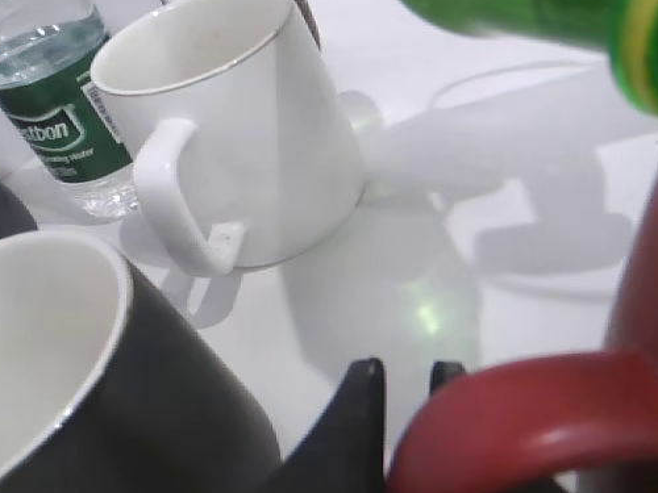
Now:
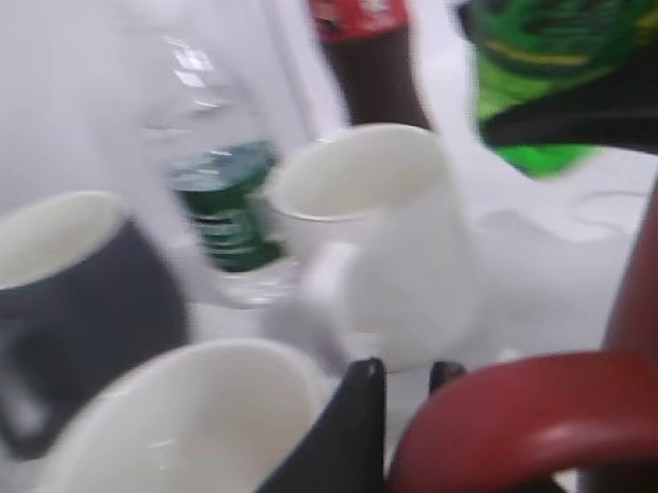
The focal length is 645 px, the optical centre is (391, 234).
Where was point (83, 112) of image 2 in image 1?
hidden
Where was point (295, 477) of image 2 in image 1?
on the gripper
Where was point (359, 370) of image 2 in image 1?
on the gripper
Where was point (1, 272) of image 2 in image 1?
out of view
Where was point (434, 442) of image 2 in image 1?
on the gripper
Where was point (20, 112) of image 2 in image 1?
out of view
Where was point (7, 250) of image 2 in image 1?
out of view
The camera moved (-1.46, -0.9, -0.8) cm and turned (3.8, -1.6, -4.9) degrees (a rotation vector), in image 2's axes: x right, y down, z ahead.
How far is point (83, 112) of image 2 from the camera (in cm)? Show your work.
Same point in image 1: hidden, so can't triangulate
Estimated depth ≈ 39.0 cm
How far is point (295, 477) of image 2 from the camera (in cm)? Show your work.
Same point in image 1: it moves with the camera, so can't triangulate
Estimated depth ≈ 7.9 cm
